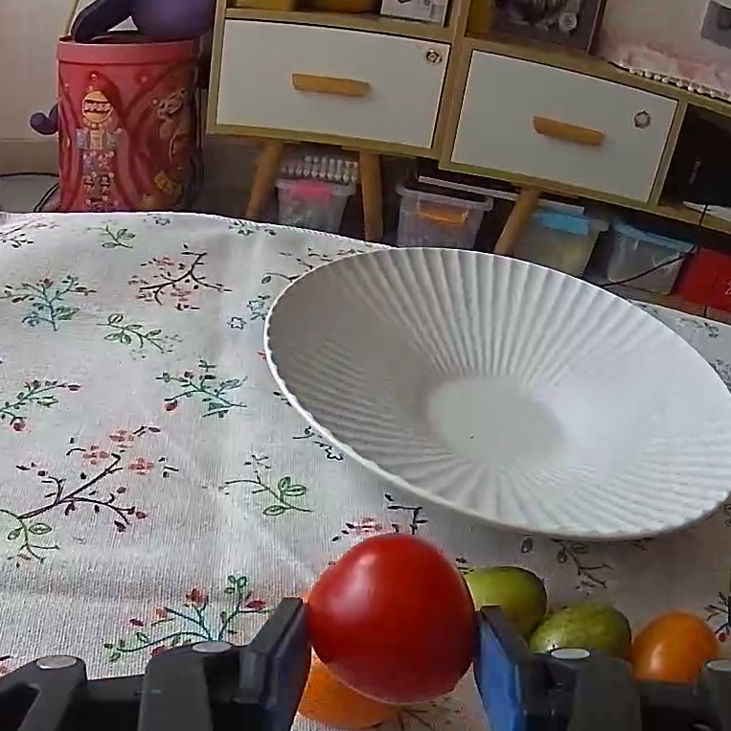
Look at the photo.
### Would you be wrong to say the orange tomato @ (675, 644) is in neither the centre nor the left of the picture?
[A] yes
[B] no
[B] no

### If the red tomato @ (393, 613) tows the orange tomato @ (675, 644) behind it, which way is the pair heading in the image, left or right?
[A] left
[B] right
[A] left

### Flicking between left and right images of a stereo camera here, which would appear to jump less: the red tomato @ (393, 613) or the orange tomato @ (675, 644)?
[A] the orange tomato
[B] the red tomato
[A] the orange tomato

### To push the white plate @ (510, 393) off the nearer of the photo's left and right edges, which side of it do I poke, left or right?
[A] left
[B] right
[A] left

